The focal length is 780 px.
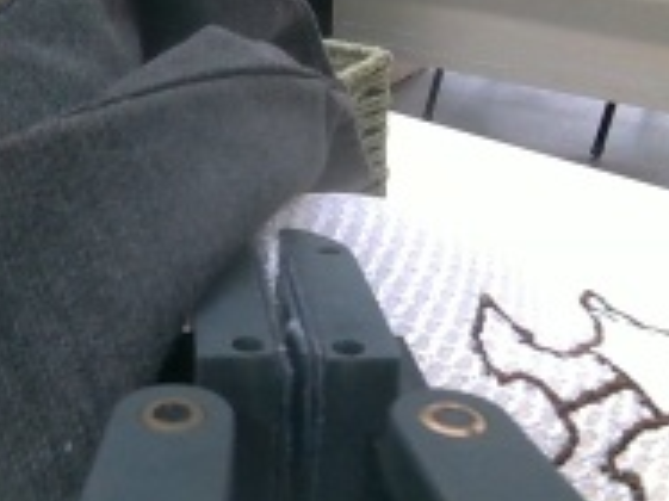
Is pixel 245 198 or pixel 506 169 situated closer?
pixel 245 198

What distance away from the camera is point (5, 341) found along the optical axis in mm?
85

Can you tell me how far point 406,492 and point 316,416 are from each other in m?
0.01

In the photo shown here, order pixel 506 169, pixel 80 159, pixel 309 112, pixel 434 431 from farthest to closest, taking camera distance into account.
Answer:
pixel 506 169 > pixel 309 112 > pixel 80 159 > pixel 434 431

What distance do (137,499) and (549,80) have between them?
1613 millimetres

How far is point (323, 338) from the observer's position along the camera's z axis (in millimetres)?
82

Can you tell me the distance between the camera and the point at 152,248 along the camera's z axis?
0.09m

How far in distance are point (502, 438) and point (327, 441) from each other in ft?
0.06

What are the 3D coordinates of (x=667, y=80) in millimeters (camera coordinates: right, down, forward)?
(561, -294, 1455)

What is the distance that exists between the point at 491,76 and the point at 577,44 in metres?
0.18

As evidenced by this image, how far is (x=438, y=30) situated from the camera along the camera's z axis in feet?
5.42

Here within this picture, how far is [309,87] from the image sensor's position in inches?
5.45

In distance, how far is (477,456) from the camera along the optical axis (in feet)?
0.22

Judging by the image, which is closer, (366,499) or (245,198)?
(366,499)

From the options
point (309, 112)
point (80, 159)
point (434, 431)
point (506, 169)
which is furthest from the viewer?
point (506, 169)

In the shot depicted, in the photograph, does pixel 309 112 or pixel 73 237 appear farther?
pixel 309 112

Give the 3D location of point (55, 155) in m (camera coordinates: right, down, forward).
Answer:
(-0.034, -0.012, 0.090)

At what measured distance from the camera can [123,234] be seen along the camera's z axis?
3.57 inches

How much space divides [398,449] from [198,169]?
49mm

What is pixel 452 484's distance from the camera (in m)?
0.06

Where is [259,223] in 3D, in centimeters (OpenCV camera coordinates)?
(-1.1, -0.4, 11.3)

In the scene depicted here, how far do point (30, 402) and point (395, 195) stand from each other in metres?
0.41

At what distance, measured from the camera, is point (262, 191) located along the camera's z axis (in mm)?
114
